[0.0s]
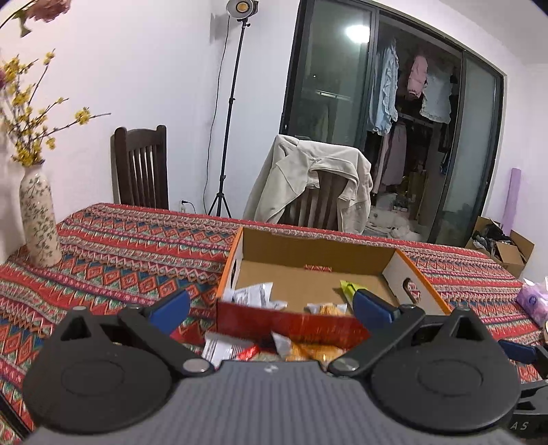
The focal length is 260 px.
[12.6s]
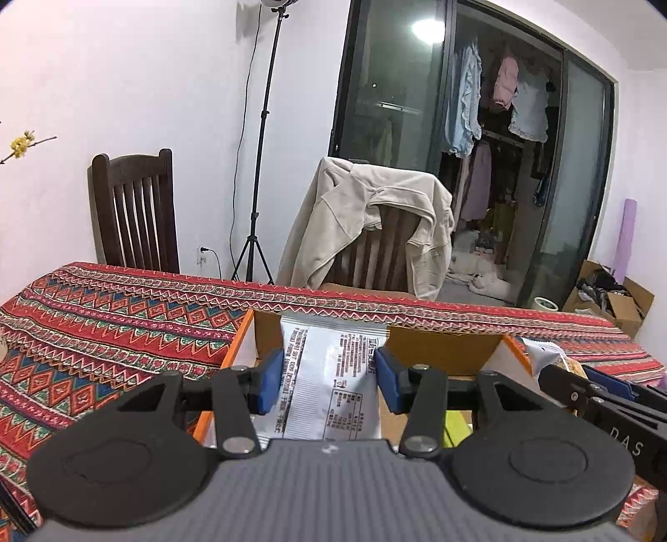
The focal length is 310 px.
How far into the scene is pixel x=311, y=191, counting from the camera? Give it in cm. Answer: around 105.5 cm
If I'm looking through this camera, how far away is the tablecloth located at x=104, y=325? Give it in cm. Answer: around 35.5 cm
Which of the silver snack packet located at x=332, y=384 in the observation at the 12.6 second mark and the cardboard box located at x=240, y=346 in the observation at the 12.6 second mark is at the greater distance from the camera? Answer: the cardboard box
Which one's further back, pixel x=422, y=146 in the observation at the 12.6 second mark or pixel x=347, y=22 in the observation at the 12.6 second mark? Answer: pixel x=422, y=146 in the observation at the 12.6 second mark
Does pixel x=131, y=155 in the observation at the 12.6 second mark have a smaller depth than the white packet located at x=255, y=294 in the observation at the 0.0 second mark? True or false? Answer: false
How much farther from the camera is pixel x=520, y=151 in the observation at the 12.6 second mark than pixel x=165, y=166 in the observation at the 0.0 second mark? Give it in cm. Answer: 201.1 cm
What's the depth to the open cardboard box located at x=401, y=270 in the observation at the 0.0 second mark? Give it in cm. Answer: around 44.7 cm
